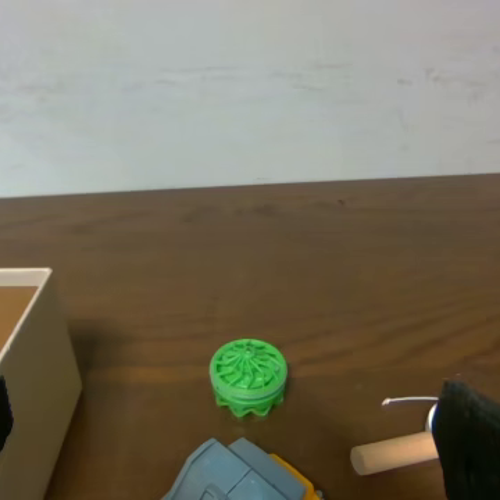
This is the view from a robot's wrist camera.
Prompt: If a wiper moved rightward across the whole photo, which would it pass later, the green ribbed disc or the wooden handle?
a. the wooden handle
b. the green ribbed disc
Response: a

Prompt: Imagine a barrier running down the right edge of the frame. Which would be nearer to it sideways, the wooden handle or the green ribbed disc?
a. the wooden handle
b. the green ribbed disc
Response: a

